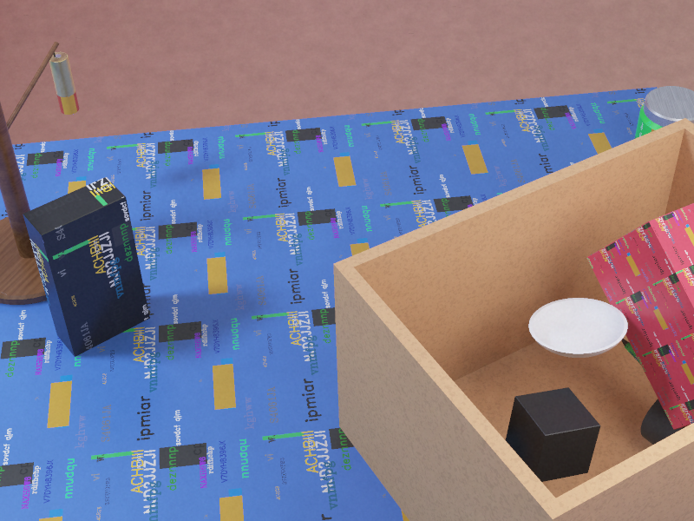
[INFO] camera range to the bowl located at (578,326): 102.8 cm.
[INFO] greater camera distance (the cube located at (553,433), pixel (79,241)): Pixel (79,241).
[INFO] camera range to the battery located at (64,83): 123.4 cm.
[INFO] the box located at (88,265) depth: 112.0 cm.
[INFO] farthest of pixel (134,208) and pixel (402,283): Pixel (134,208).
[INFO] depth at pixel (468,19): 292.8 cm.
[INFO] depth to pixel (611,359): 115.8 cm.
